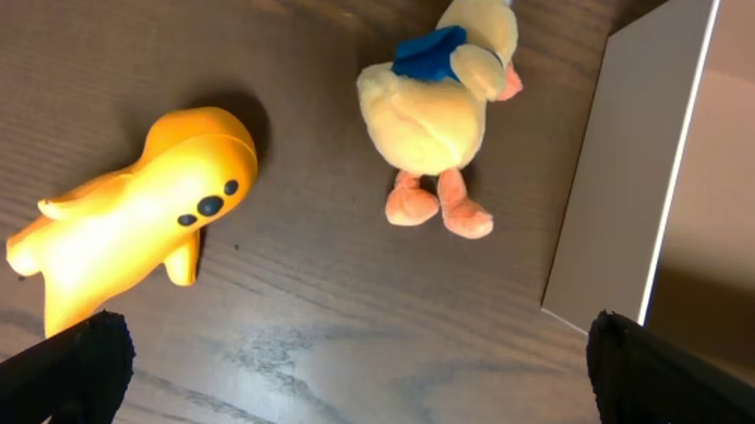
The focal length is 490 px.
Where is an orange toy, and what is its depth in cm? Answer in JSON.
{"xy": [121, 226], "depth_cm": 24.7}
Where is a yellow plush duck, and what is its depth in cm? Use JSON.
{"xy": [426, 93], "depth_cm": 25.7}
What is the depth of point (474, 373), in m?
0.31
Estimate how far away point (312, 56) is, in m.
0.32
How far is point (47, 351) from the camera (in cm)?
7.5
